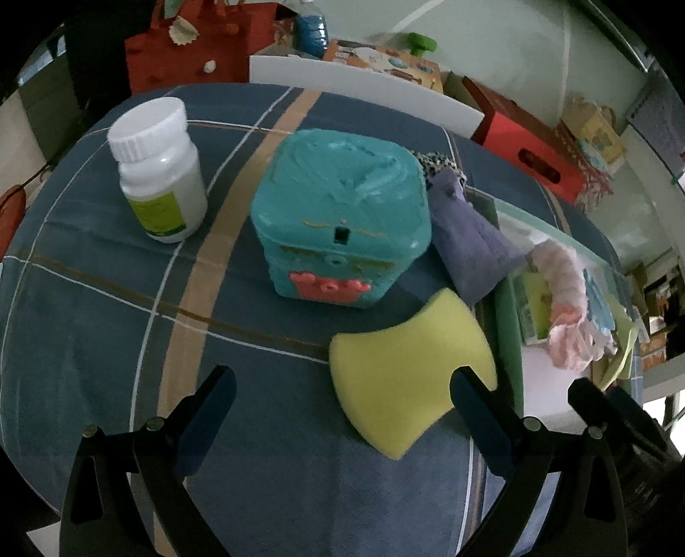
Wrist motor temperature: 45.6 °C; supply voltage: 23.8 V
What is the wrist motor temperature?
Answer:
45.6 °C
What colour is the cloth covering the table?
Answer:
Mostly dark blue
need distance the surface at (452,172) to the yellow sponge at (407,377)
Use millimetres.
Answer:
163
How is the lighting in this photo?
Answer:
The lighting is rather dim, with dark areas around the edges, but the main objects are still easy to see.
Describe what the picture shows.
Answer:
A robot gripper is held over a round table with a striped cloth, on which are a white bottle, a teal chest-like box, a yellow sponge, a purple cloth item and a tray of assorted things.
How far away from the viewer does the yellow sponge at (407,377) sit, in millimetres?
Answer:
133
